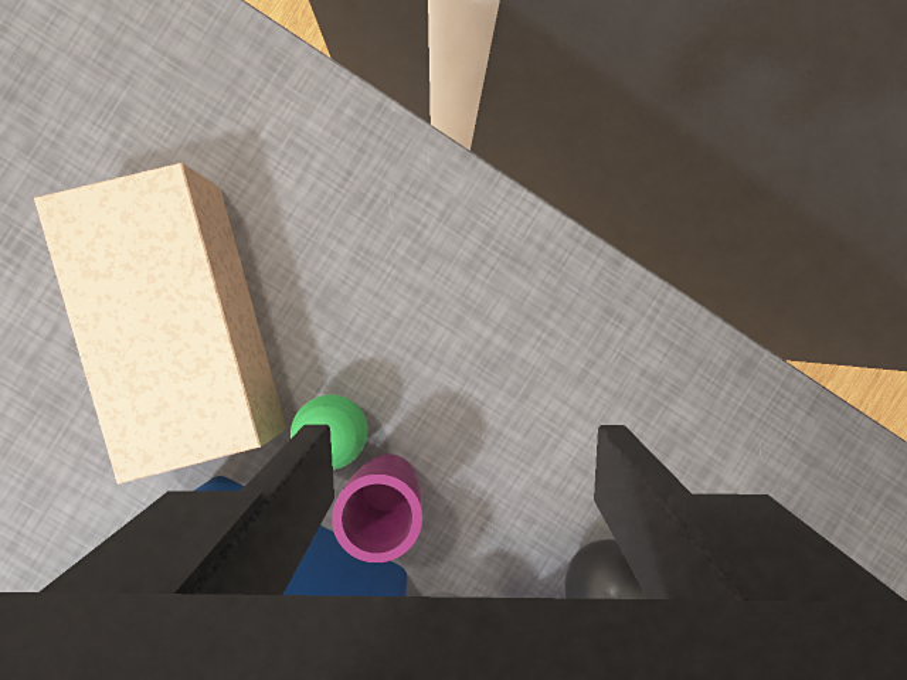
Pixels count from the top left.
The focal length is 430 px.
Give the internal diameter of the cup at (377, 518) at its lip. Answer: ~3.6 centimetres
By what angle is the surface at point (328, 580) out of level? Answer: ~90°
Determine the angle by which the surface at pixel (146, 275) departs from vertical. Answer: ~90°
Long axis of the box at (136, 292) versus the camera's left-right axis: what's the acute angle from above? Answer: ~76°
